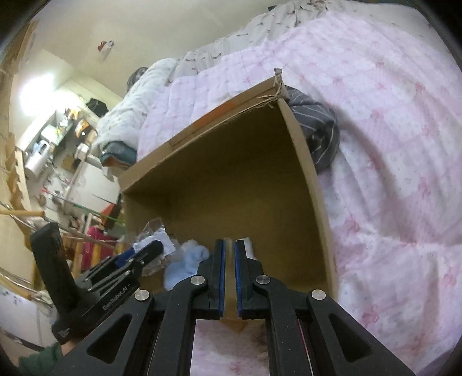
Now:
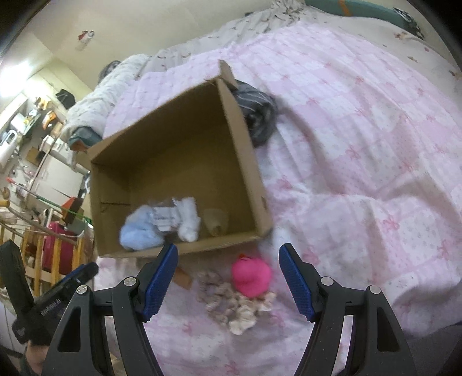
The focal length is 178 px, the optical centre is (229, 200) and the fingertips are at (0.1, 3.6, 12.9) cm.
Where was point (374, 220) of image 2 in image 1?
[437, 278]
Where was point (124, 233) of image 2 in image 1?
[168, 276]
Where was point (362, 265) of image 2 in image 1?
[415, 322]
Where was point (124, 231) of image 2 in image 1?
[168, 274]
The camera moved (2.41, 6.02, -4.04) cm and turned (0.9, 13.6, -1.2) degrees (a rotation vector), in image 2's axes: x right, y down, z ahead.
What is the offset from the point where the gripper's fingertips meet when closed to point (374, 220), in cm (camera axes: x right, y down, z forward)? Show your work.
In image 1: (437, 278)
Lens distortion: too large to triangulate
Estimated depth ≈ 15.0 cm
Right of the camera ≈ 16.3 cm
Down from the camera ≈ 2.3 cm
Offset = (right, down, depth) − fingertips = (16.3, 2.3, 15.0) − (0.1, 3.6, 12.9) = (16.2, -1.3, 2.1) cm
Between the fingers? no
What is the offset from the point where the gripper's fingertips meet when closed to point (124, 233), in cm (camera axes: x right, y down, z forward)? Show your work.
In image 1: (168, 276)
Lens distortion: too large to triangulate
Estimated depth ≈ 24.3 cm
Right of the camera ≈ -16.6 cm
Down from the camera ≈ 5.3 cm
Offset = (right, down, depth) − fingertips = (-16.6, 5.3, 24.3) − (0.1, 3.6, 12.9) = (-16.7, 1.7, 11.4) cm
Between the fingers? no
